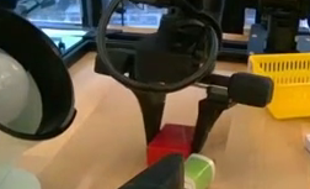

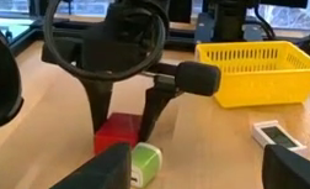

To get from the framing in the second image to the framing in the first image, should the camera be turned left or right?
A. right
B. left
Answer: B. left
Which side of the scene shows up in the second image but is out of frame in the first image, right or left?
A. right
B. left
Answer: A. right
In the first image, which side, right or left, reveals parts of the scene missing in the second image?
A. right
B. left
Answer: B. left
